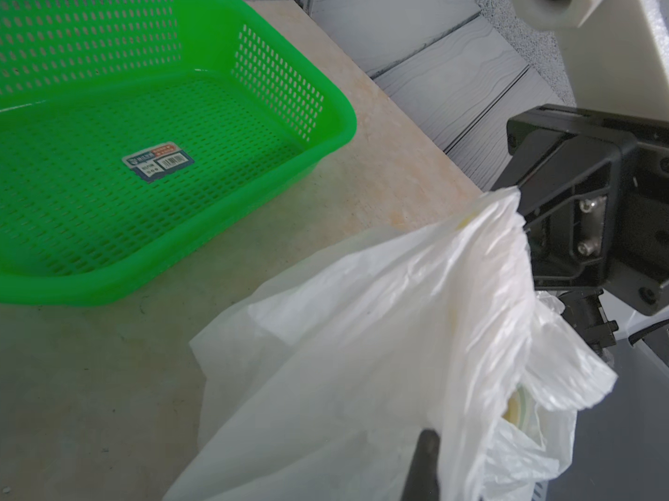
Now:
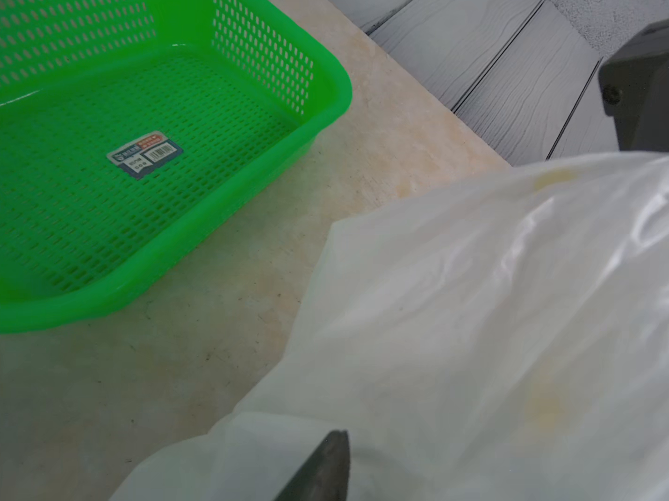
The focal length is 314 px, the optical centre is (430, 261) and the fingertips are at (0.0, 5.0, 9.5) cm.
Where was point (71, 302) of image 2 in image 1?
[65, 285]
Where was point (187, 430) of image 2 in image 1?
[168, 424]
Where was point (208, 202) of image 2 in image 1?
[212, 210]
